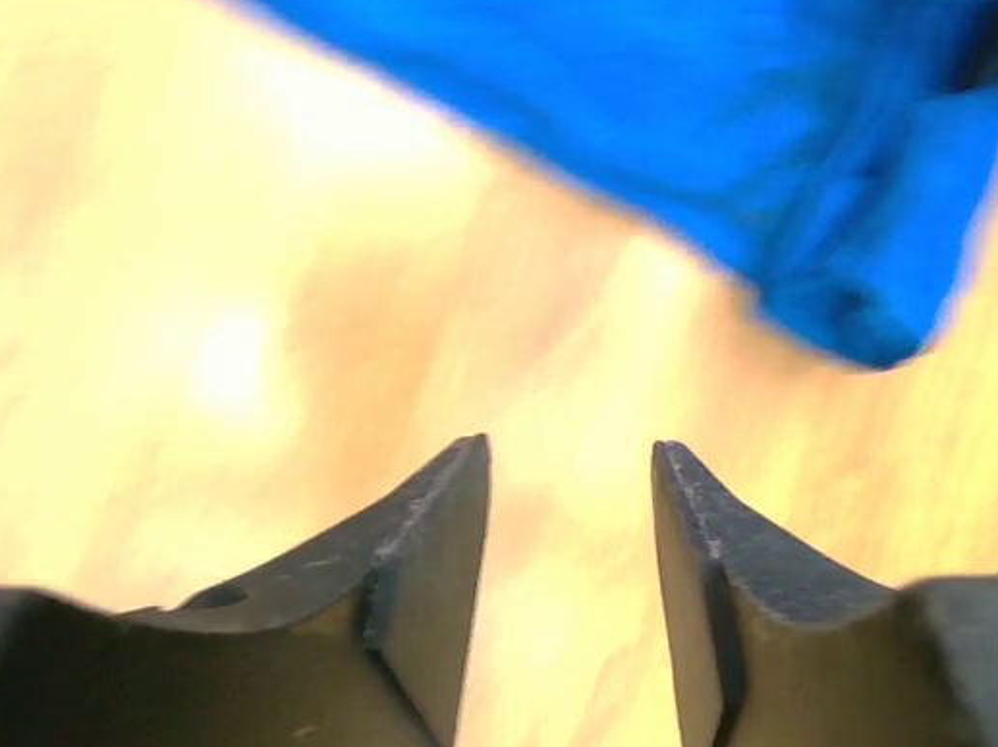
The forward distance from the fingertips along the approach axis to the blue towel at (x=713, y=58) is 17 centimetres.
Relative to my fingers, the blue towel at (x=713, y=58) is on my right.
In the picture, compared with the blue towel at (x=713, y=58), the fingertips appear lower.
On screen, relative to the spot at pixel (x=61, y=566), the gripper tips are higher.
